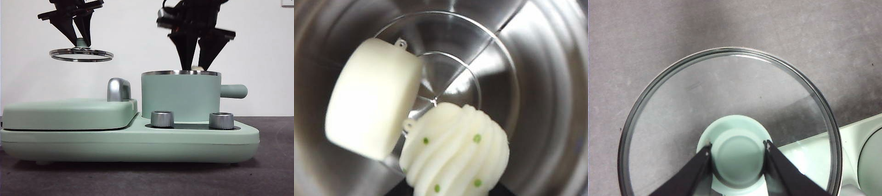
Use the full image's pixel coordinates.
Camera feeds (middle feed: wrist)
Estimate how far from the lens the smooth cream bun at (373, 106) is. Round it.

0.12 meters or so.

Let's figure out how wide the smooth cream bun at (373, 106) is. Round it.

Somewhere near 0.04 meters.

